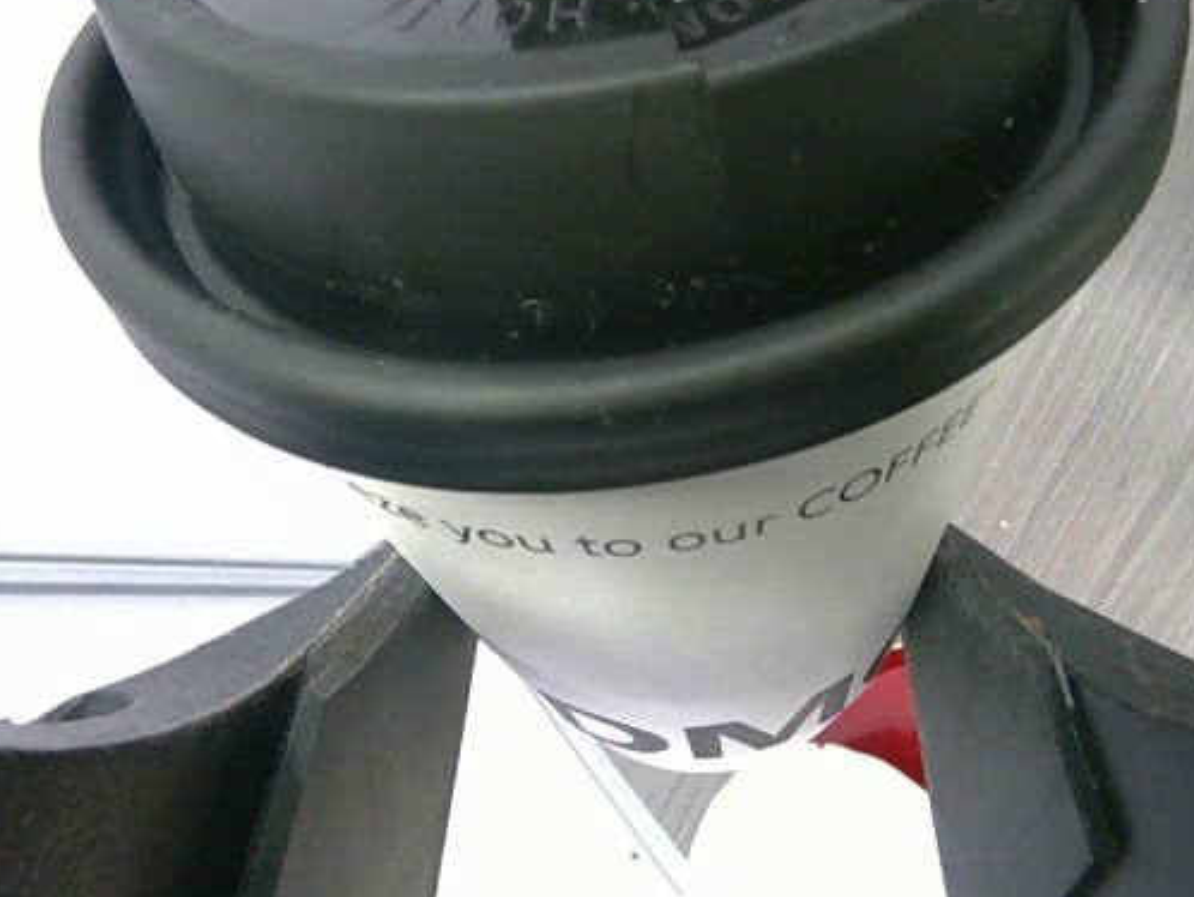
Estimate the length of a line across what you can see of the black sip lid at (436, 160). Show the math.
Physical size ≈ 7.4 cm
Opposite edges: (44, 160), (1161, 160)
Size in pixels = 1161 - 44 = 1117 px
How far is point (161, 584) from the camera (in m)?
0.672
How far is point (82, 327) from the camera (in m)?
0.589
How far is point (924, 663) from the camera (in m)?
0.129
